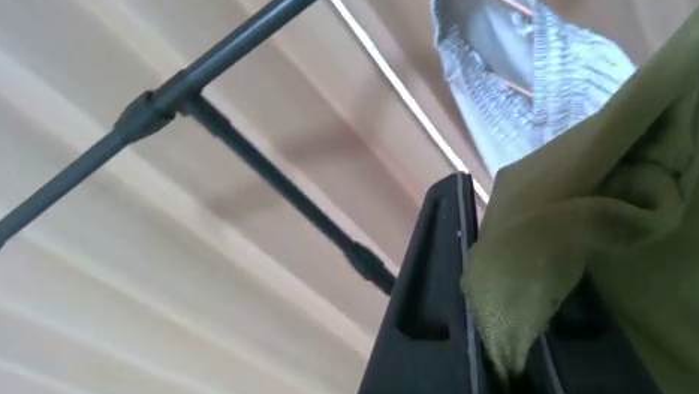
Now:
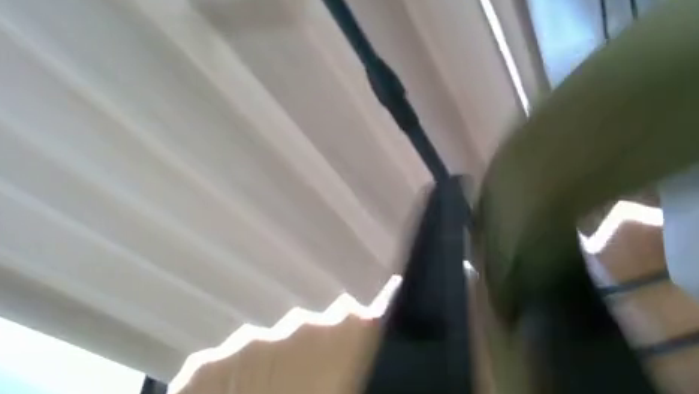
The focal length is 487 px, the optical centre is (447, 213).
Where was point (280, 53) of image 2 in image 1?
[281, 228]
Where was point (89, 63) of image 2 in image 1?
[120, 264]
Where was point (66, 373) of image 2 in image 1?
out of view
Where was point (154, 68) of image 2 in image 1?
[175, 258]
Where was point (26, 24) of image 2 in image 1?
[68, 244]
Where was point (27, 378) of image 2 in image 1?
out of view
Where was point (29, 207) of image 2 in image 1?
[74, 392]
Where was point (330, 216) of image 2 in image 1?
[347, 354]
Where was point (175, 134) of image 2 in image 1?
[198, 308]
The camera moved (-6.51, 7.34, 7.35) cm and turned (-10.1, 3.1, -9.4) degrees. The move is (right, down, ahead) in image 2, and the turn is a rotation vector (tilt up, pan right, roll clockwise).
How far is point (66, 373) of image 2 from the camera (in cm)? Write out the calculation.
Match in image 1: out of view, so can't triangulate
Depth ~ 131.6 cm
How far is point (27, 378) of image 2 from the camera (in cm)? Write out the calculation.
Match in image 1: out of view, so can't triangulate
Depth ~ 123.7 cm
